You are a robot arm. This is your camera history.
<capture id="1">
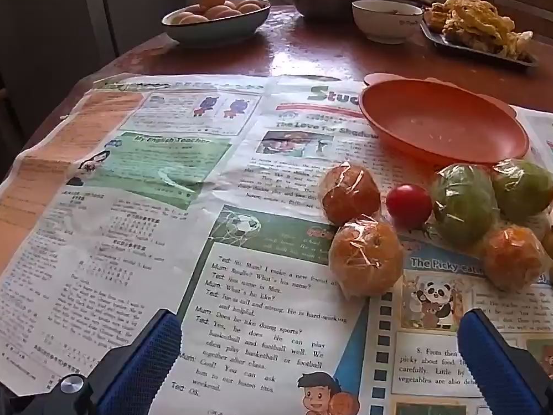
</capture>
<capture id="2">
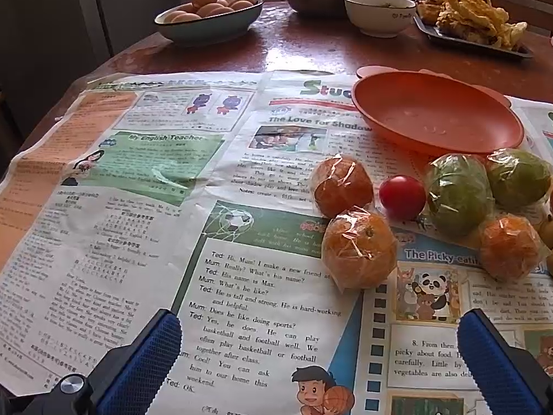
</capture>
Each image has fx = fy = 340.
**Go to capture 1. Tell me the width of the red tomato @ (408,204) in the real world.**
2.9 centimetres.

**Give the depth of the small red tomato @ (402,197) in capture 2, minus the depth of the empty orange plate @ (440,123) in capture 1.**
-10.1 centimetres.

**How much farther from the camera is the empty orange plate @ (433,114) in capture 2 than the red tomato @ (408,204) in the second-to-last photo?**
9.7 centimetres.

